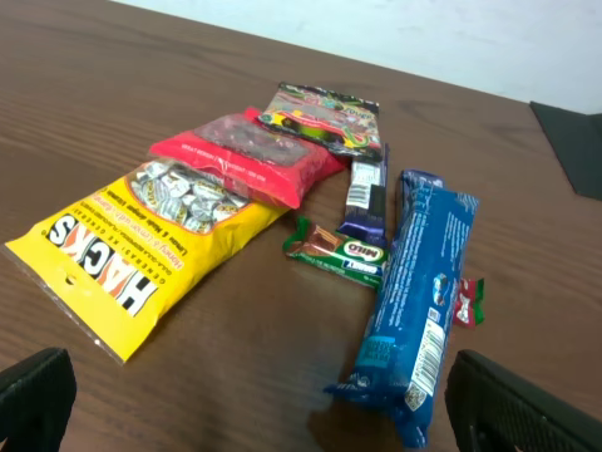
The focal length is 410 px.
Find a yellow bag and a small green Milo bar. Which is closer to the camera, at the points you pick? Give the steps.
Yellow bag: at (127, 249), depth ≈ 24.9 cm
Small green Milo bar: at (320, 246), depth ≈ 28.6 cm
Comparison: 24.9 < 28.6
Closer: yellow bag
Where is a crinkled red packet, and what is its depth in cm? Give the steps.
Location: (468, 318)
Edges: (468, 280), (468, 327)
Apparent size = 327 − 280 = 47 px
Real size ≈ 3.3 cm
Distance = focal length × real size ÷ apparent size = 410 × 3.3 ÷ 47 = 28.8 cm
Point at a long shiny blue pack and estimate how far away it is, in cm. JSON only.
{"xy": [393, 382], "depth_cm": 20.0}
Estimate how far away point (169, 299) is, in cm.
23.9
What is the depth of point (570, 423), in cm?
6.1
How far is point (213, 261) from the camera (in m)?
0.267
